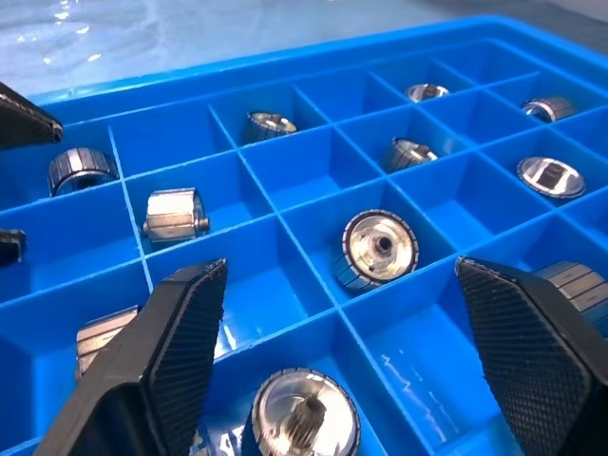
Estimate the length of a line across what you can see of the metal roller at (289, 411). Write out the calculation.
Real size ≈ 3.1 cm
Edges: (251, 411), (356, 411)
Size in pixels = 356 - 251 = 105 px
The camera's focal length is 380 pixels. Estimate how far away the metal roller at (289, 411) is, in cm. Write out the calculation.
Depth = focal length · real size / size in pixels = 380 · 3.1 / 105 = 11.2 cm
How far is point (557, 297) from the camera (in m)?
0.075
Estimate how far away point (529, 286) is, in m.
0.078
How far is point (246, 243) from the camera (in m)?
0.156
